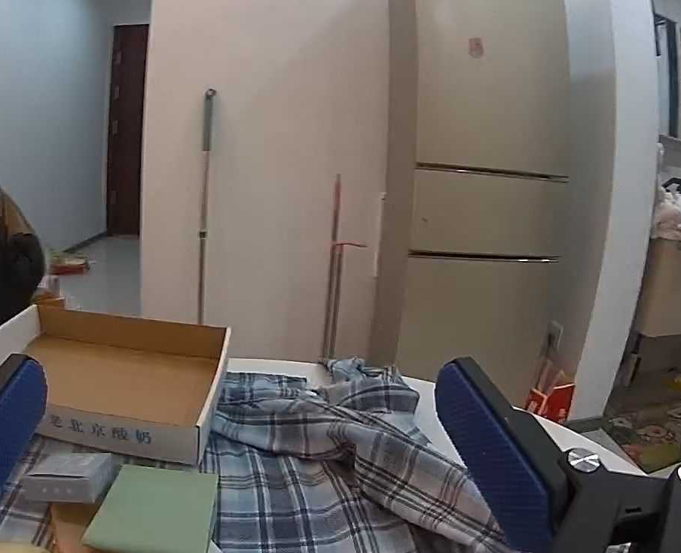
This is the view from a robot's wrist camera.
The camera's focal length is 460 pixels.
When the spot at pixel 467,61 and the cardboard tray at 120,385 are compared by camera distance, the farther is the spot at pixel 467,61.
Ranking the fridge at 481,144 and the tabletop at 316,513 by depth, the farther comes out as the fridge.
The distance between the lens and the spot at pixel 10,135 is 2.33m.
Relative to the spot at pixel 409,166, the spot at pixel 93,128 is further back by 2.31m.
Looking through the camera, the spot at pixel 16,112 is about 2.36m away.
The depth of the spot at pixel 26,88 is 2.42m.
The estimated depth of the spot at pixel 337,524 from the camera is 0.29m.
